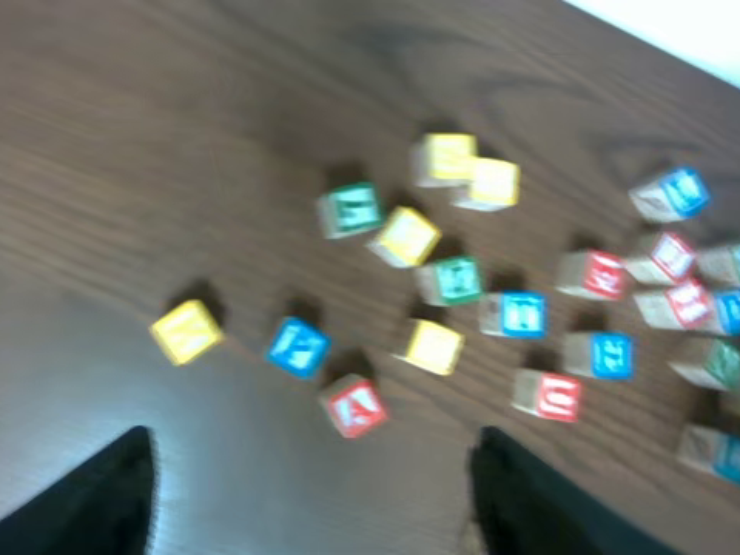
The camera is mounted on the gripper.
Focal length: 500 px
the blue block at (x=298, y=349) camera depth	0.324 m
the yellow block at (x=435, y=344) offset left or right	right 0.085 m
fingertips to the yellow block at (x=435, y=344) along approach axis	0.215 m
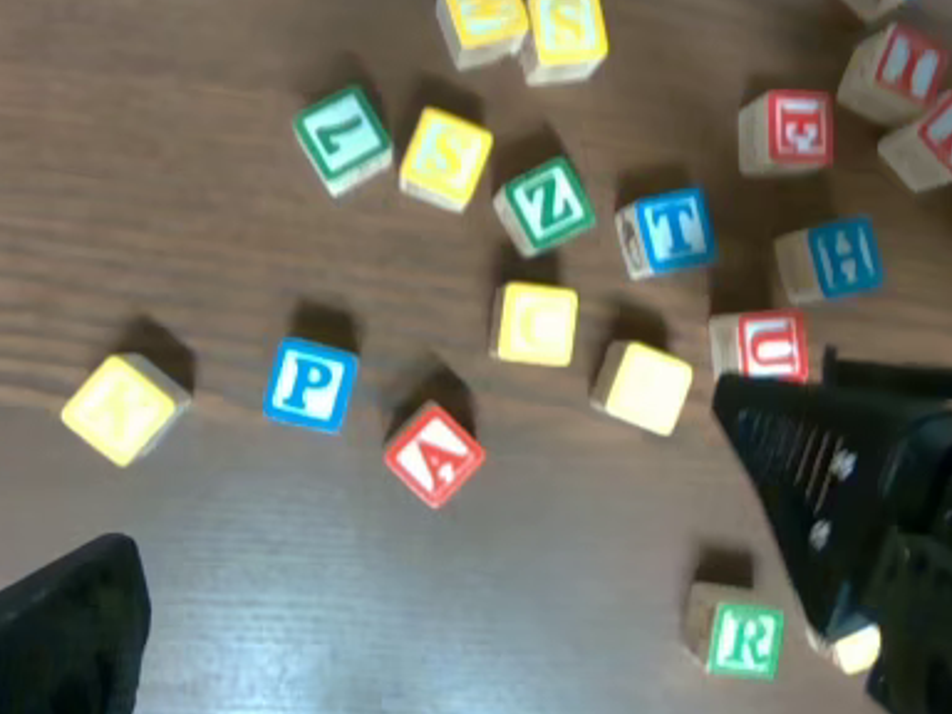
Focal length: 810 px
the blue block at (x=311, y=375) camera depth	0.312 m
the yellow block at (x=536, y=326) offset left or right	right 0.012 m
fingertips to the yellow block at (x=536, y=326) along approach axis	0.217 m
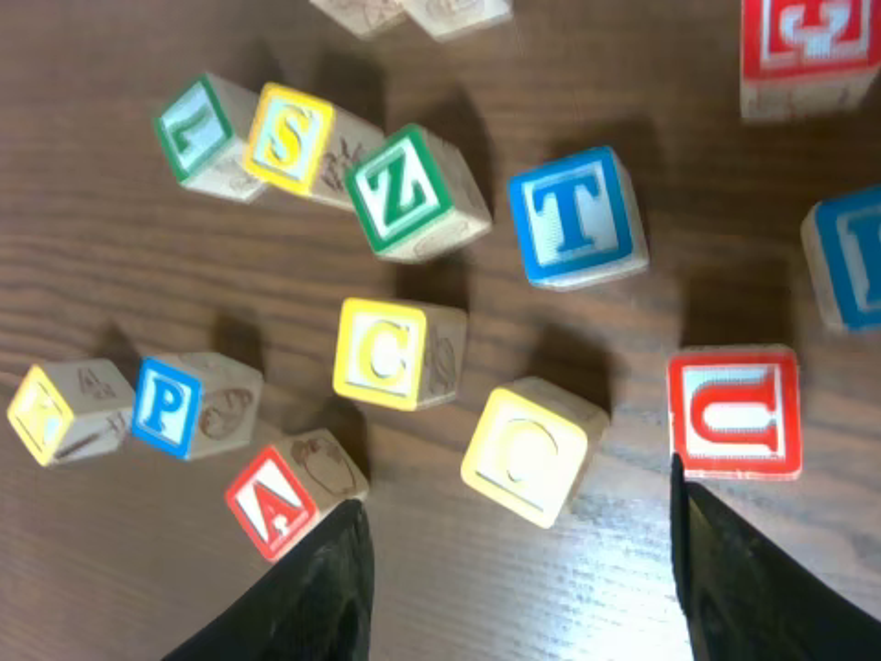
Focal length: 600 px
the yellow block at (x=380, y=327) camera depth	0.180 m
the yellow block at (x=380, y=327) offset left or right	left 0.039 m
fingertips to the blue block at (x=169, y=395) along approach axis	0.110 m
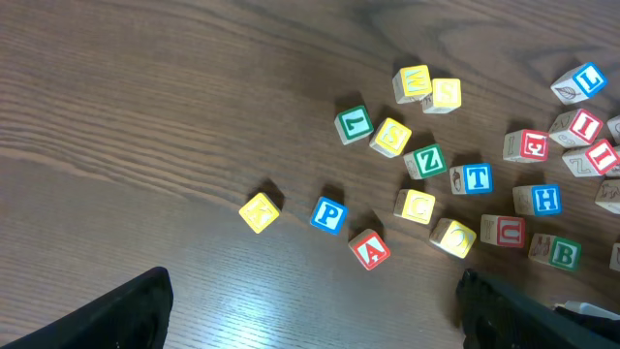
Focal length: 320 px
the blue block at (x=330, y=211) camera depth	0.321 m
the yellow block at (x=259, y=212) offset left or right	left 0.054 m
fingertips to the yellow block at (x=259, y=212) along approach axis	0.198 m
